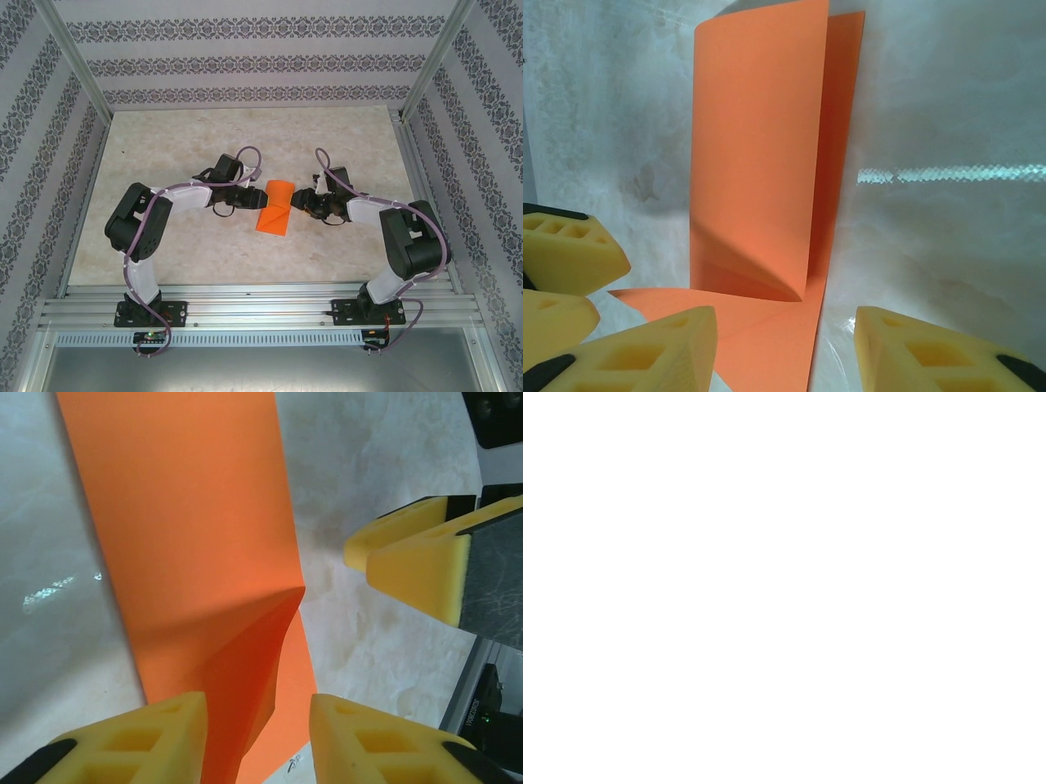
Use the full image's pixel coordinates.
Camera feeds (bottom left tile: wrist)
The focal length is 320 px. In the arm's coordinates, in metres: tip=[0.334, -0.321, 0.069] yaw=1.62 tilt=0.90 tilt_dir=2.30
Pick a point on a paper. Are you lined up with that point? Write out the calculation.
Paper: at (188, 514)
Going straight down, the gripper lands at: (170, 680)
Offset right in the image ≈ 0.005 m
Offset up in the image ≈ 0.069 m
Image right, in the arm's axes = (cos(yaw), sin(yaw)) = (cos(1.62), sin(1.62)) = (-0.049, 0.999)
Image up, in the arm's axes = (-sin(yaw), cos(yaw)) = (-0.999, -0.049)
Move = offset right × image right + offset up × image up = 0.005 × (-0.049, 0.999) + 0.069 × (-0.999, -0.049) = (-0.069, 0.002) m
Target = tip + move = (0.334, -0.321) + (-0.069, 0.002) = (0.265, -0.319) m
Distance to move = √((-0.069)² + 0.002²) = 0.069 m
Lined up (within 0.02 m)? 0.069 ≥ 0.02, so no
